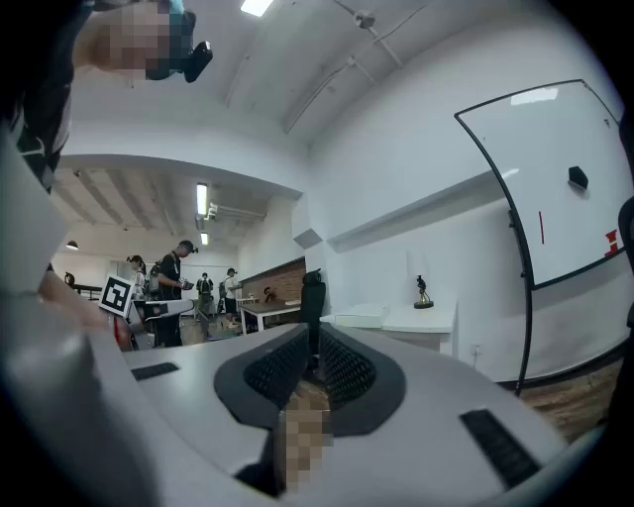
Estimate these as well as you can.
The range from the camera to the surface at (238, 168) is 1.38 m.
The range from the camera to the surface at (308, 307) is 1.55 m.
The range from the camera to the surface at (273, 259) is 3.02 m.
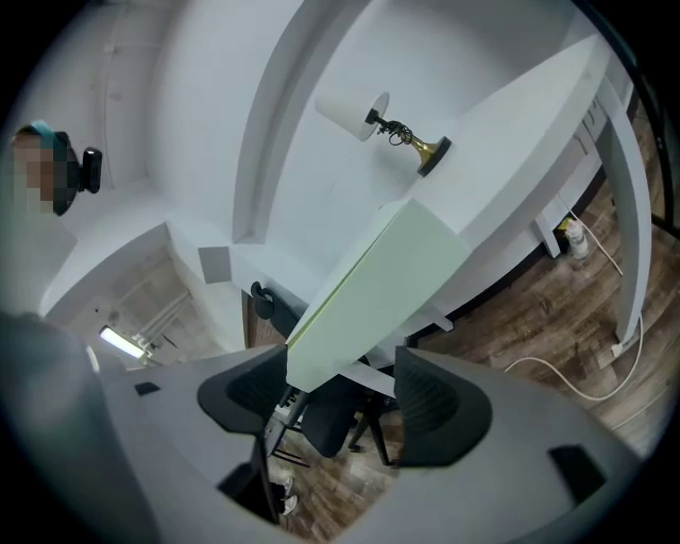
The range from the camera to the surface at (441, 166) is 0.29 m.
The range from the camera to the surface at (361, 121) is 0.34 m.
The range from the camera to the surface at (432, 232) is 0.09 m.
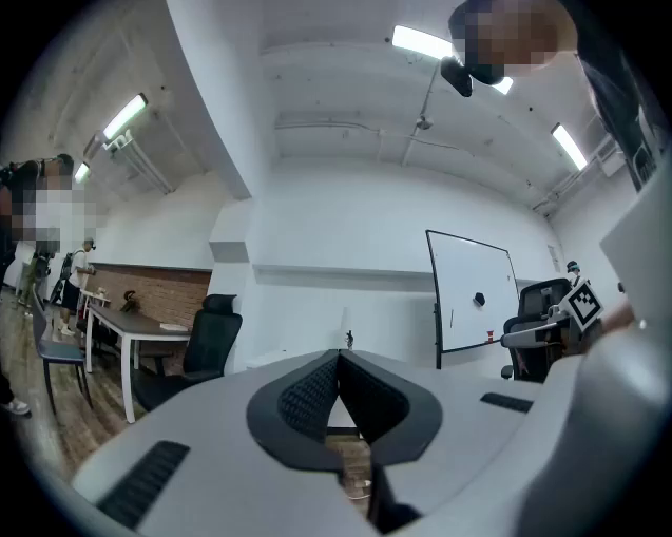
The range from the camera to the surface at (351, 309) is 1.31 m.
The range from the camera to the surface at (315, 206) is 1.62 m.
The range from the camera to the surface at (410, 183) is 1.81 m.
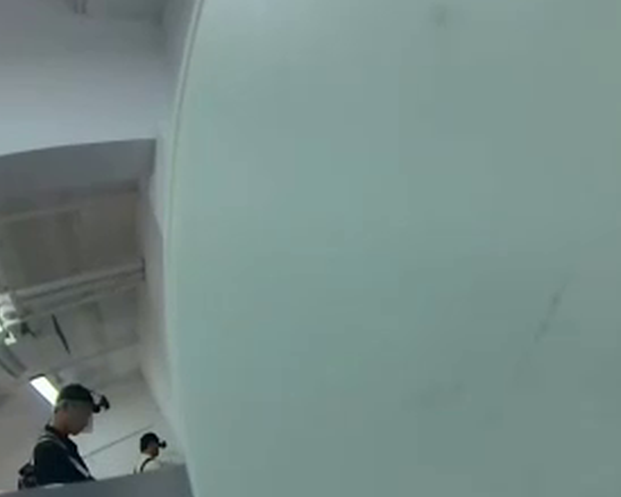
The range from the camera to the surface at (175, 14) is 1.63 m.
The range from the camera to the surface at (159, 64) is 1.69 m.
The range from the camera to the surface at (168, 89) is 1.61 m.
